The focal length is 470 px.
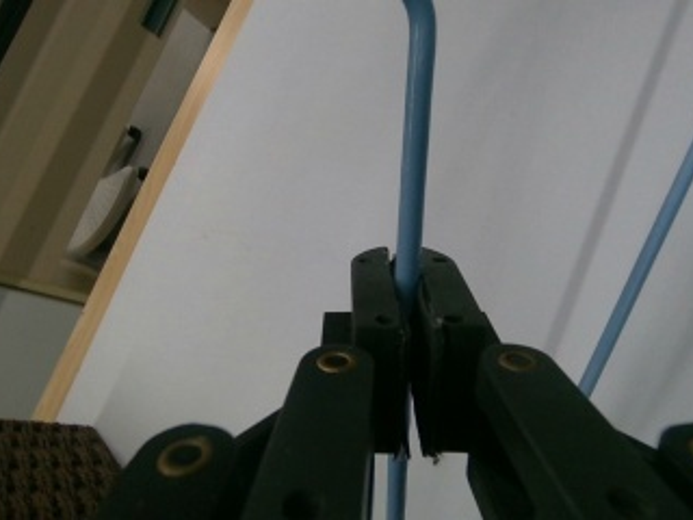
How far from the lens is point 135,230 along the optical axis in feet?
1.563

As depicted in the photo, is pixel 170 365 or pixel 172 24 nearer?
pixel 170 365

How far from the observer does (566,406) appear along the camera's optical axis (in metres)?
0.061

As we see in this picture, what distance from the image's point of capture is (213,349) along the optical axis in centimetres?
30.5

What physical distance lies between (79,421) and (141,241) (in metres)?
0.156

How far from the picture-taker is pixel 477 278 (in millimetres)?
208

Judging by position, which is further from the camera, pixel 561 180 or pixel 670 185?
pixel 561 180

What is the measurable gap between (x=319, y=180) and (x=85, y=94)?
4.068ft

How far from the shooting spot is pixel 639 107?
7.41 inches

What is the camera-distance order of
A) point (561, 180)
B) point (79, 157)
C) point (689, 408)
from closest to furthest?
point (689, 408) < point (561, 180) < point (79, 157)

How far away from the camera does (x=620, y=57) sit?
0.200 meters

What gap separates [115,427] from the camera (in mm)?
345

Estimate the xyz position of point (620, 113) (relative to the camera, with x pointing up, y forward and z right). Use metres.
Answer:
(0.060, 0.192, 0.113)

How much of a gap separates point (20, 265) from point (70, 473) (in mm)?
1196

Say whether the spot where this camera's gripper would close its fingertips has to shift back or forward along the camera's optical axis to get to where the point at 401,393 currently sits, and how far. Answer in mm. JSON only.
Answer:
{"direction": "back", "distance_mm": 33}

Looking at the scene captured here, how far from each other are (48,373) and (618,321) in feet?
4.985

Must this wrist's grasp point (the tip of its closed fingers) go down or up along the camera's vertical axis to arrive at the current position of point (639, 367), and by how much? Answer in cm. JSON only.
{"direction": "down", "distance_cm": 2.9}

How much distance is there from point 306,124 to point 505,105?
0.143 m

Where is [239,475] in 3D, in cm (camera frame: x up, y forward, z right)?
(-2.6, 5.6, -1.3)

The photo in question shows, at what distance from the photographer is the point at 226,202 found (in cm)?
35.2

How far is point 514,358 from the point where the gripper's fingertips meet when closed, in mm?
45

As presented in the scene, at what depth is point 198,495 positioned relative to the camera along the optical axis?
5.0cm

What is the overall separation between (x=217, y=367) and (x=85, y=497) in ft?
0.336

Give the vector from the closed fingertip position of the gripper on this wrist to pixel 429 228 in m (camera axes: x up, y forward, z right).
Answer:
(0.023, 0.119, 0.031)

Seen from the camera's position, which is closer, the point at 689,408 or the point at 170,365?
the point at 689,408

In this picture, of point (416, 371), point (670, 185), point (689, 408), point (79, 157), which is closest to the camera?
point (416, 371)

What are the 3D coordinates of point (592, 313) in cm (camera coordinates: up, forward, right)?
(-2.0, 17.4, 9.2)
